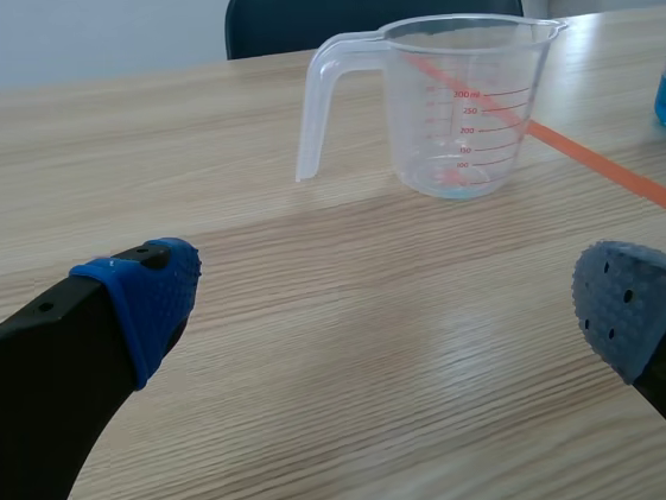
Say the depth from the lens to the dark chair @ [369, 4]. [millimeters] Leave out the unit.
676
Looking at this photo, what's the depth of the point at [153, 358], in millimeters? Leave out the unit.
96
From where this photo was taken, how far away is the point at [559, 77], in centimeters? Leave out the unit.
47.5
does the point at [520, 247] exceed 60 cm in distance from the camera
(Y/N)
N
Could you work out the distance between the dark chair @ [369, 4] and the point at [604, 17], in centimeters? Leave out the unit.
37.1
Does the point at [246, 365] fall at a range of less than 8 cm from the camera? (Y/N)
N
